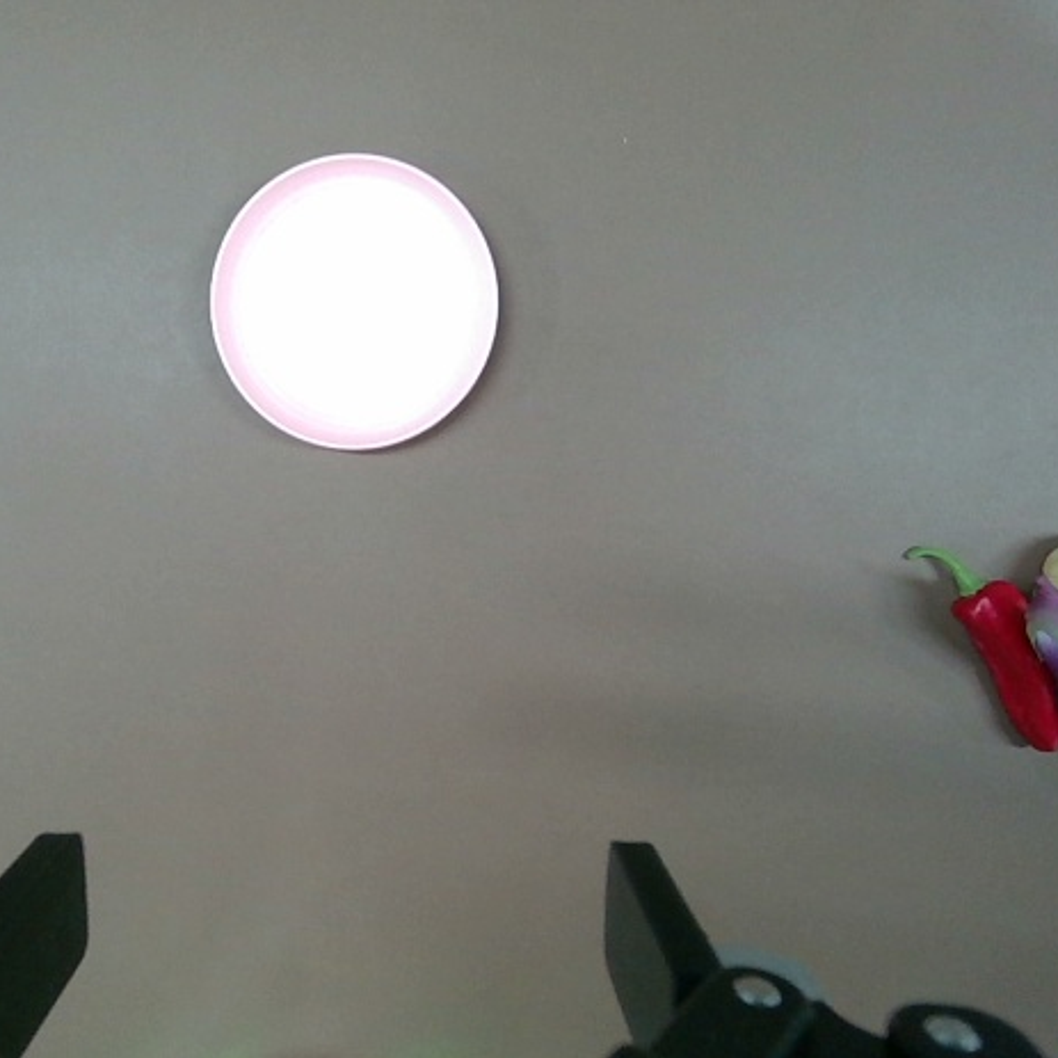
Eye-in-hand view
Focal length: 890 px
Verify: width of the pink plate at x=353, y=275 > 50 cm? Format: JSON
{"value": false}
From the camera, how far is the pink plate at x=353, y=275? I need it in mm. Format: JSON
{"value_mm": 622}
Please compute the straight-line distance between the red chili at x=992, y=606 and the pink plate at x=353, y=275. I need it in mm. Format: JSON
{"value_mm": 502}
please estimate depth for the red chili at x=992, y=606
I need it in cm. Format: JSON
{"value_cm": 60.9}
